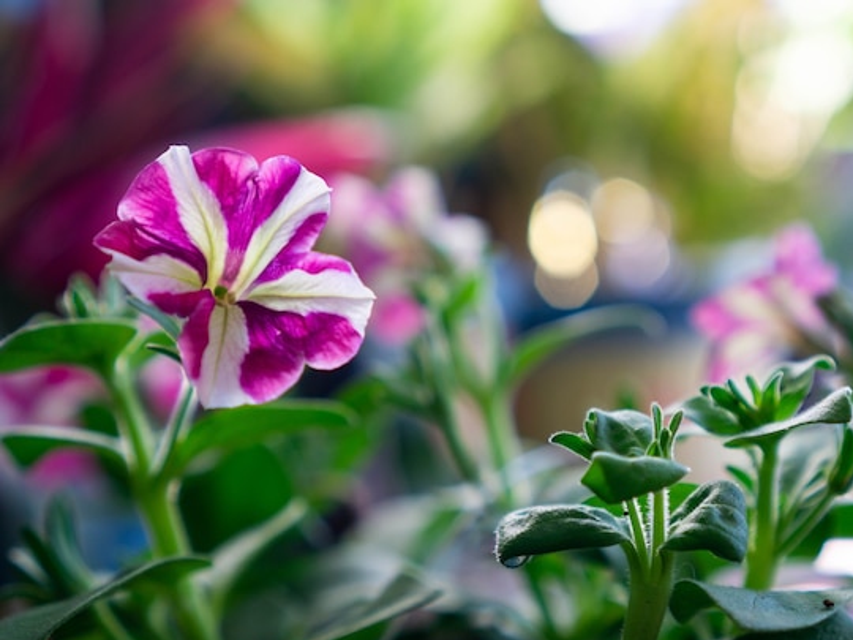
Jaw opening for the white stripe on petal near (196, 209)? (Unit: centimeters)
0.8 cm
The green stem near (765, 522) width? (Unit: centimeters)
0.4 cm
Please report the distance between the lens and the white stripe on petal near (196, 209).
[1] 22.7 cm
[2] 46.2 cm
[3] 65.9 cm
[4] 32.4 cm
4
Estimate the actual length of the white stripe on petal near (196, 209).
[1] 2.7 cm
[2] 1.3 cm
1
